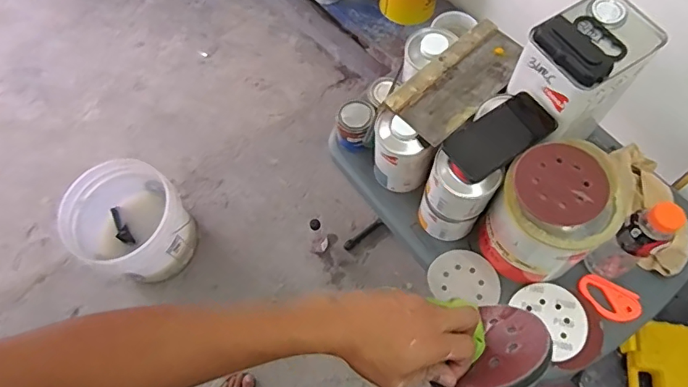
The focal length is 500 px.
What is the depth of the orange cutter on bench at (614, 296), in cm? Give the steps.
Edge pixels: (577, 283), (641, 314)
Real size ≈ 11.8 cm
Size in pixels = sqrt((641 - 577)^2 + (314 - 283)^2) = 71 px
Distance from the camera = focal length * real size / size in pixels = 500 * 11.8 / 71 = 83.1 cm
